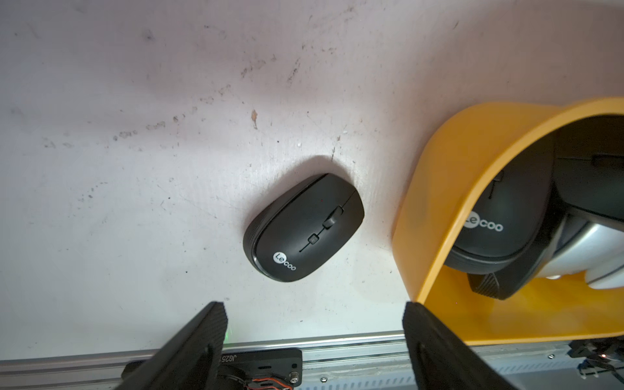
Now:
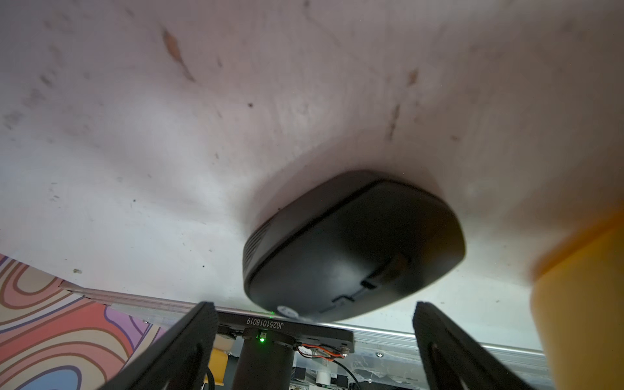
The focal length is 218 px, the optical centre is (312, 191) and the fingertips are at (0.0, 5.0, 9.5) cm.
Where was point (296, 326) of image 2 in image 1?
[249, 354]
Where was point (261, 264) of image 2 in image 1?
[270, 221]
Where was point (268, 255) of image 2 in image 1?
[275, 214]
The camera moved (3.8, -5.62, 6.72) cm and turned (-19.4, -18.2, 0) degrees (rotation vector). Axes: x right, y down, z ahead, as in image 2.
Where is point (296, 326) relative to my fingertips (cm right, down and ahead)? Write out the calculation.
In image 1: (249, 354)
Lens distortion: small
Without the rotation = (249, 354) rotated by (19.4, 18.2, 0) degrees = (325, 256)
Parallax in y = 256 - 326 = -70 px
Pixels from centre = 256 - 191 = 65 px
Depth = (focal length * move down - pixels from centre * move ahead) / parallax = (218 * (-5.62) - 65 * 6.72) / (-70) = (-1225.16 - 436.8) / (-70) = -1661.96 / (-70) = 23.7 cm
Right of the camera ~ -1.8 cm
Down from the camera ~ 13.7 cm
From the fingertips = (right, down, depth) - fingertips = (-1.8, 13.7, 23.7) - (0.0, 5.0, 9.5) = (-1.8, 8.7, 14.2) cm
Between the fingers? no
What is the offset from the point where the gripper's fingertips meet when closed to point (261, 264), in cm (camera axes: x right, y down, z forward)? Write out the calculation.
In image 1: (270, 221)
Lens distortion: small
Without the rotation = (270, 221) rotated by (19.4, 18.2, 0) degrees = (341, 146)
Parallax in y = 146 - 264 = -118 px
Pixels from centre = 146 - 191 = -45 px
Depth = (focal length * move down - pixels from centre * move ahead) / parallax = (218 * (-5.62) - (-45) * 6.72) / (-118) = (-1225.16 - (-302.4)) / (-118) = -922.76 / (-118) = 7.8 cm
Right of the camera ~ -1.8 cm
Down from the camera ~ 2.4 cm
From the fingertips = (right, down, depth) - fingertips = (-1.8, 2.4, 7.8) - (0.0, 5.0, 9.5) = (-1.8, -2.6, -1.7) cm
Between the fingers? no
